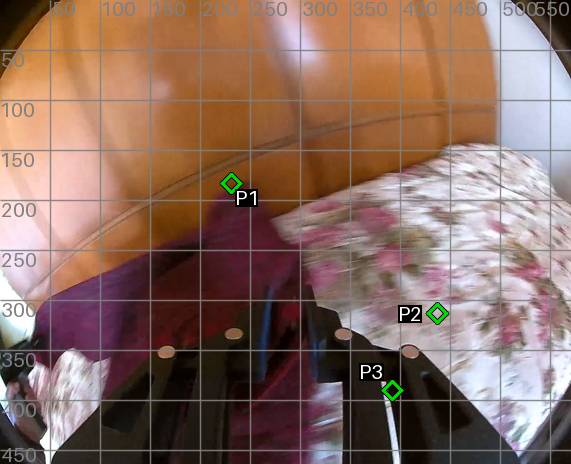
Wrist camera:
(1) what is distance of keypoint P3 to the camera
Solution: roughly 0.058 m
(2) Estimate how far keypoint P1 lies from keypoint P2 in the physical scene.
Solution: roughly 0.386 m
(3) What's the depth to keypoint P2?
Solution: roughly 0.211 m
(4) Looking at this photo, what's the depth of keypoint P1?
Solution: roughly 0.388 m
